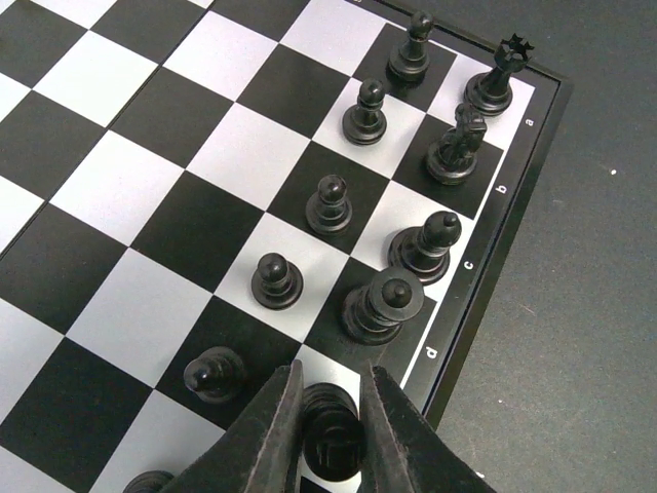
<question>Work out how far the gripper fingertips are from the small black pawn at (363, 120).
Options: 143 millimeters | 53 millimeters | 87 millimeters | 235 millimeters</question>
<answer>87 millimeters</answer>
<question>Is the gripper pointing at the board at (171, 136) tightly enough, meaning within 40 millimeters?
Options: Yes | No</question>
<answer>No</answer>
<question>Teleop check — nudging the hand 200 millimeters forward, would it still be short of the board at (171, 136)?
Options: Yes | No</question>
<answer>No</answer>
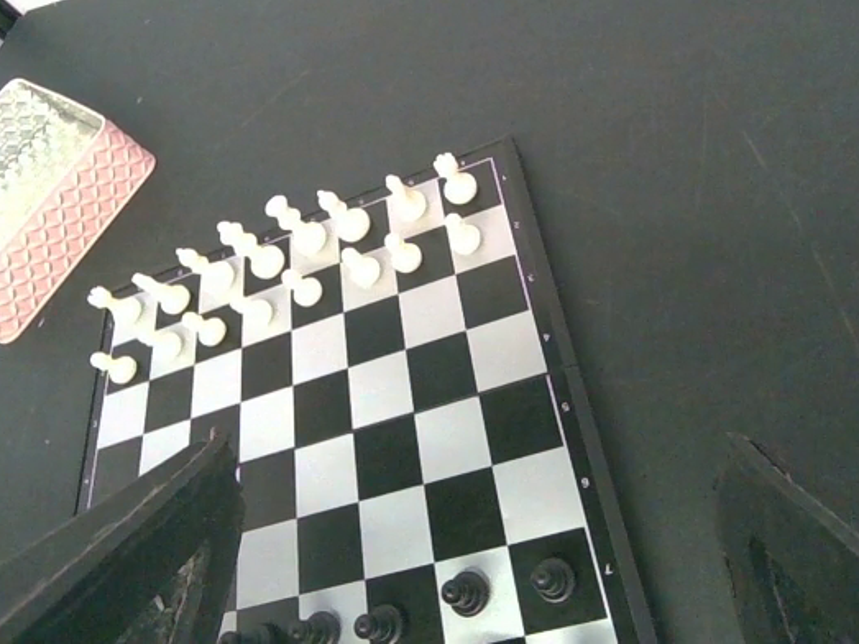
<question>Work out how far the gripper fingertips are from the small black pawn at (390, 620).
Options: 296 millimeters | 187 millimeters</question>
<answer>187 millimeters</answer>
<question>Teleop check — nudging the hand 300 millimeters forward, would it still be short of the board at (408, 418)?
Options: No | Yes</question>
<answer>No</answer>
